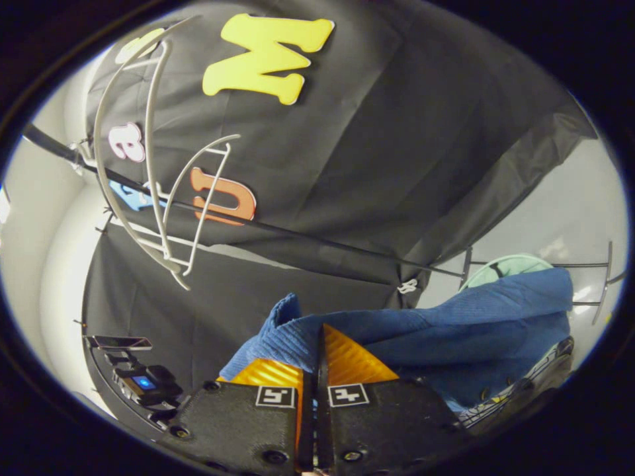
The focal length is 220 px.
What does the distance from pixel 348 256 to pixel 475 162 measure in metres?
0.74

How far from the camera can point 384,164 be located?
586mm

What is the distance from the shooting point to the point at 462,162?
56.4 centimetres

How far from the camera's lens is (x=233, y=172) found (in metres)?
0.61

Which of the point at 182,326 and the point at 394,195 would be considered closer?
the point at 394,195

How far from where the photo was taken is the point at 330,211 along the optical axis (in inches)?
28.14

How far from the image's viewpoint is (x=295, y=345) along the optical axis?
0.328 feet

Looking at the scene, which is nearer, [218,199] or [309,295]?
[218,199]

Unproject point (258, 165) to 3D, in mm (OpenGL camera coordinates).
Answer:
(-177, 250, -594)

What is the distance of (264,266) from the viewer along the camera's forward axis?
41.07 inches

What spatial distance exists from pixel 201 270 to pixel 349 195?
0.76 meters

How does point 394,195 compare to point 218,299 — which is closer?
point 394,195

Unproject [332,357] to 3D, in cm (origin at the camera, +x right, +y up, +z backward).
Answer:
(0.8, -6.8, -9.1)

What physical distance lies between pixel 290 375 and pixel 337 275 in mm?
1061

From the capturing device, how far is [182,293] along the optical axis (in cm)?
94.8

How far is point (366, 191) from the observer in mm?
654

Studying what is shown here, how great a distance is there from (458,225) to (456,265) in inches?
12.04

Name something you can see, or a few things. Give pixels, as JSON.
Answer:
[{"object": "blue garment", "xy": [448, 330]}]
